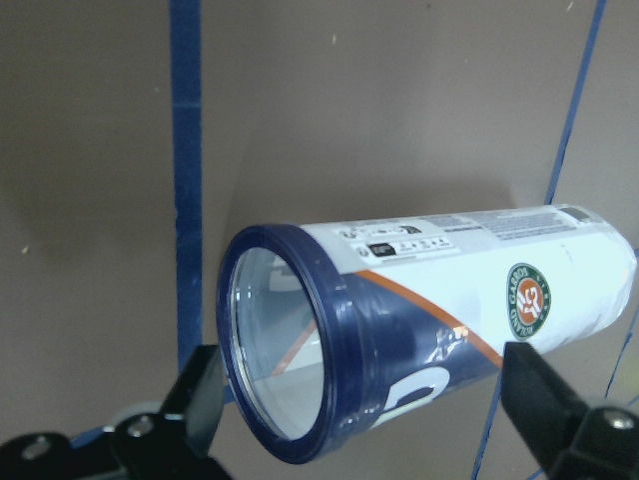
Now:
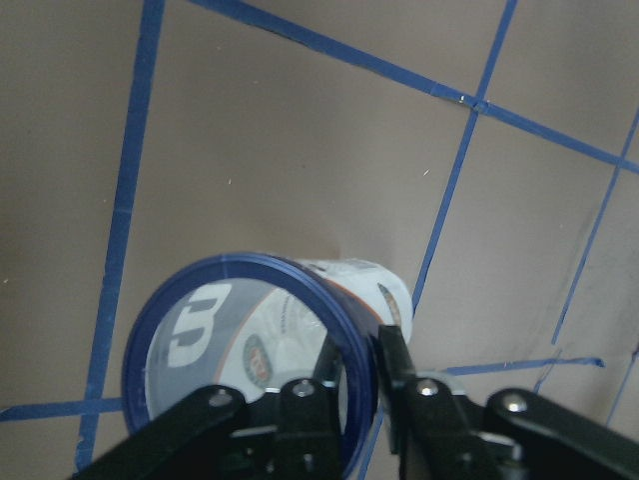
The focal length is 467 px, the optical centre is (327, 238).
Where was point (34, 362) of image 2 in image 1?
[102, 363]
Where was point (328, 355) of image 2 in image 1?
moved
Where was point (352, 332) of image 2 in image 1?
moved
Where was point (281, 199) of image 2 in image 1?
[401, 63]
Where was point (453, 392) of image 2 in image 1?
on the gripper
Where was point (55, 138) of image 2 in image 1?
out of view
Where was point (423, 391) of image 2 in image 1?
on the gripper
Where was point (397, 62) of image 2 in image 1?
out of view
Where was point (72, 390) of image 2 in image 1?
[162, 390]
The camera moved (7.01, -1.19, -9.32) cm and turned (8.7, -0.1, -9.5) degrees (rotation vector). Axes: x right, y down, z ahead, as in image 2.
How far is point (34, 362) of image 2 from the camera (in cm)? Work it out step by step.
Same point in image 1: (102, 363)
Lens distortion: small
Corrected for the turn = (102, 363) rotated by (-8.7, 0.1, 9.5) degrees = (68, 401)
Disparity in y = 401 − 362 = 39 px
Pixels from centre = 401 − 238 = 163 px
Depth = (focal length × move down − pixels from centre × move ahead) / disparity = (467 × (-1.19) − 163 × (-9.32)) / 39 = (-555.73 − (-1519.16)) / 39 = 963.43 / 39 = 24.7 cm
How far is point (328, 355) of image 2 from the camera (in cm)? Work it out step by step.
Same point in image 1: it moved, so can't triangulate
Depth by eye ≈ 13.9 cm
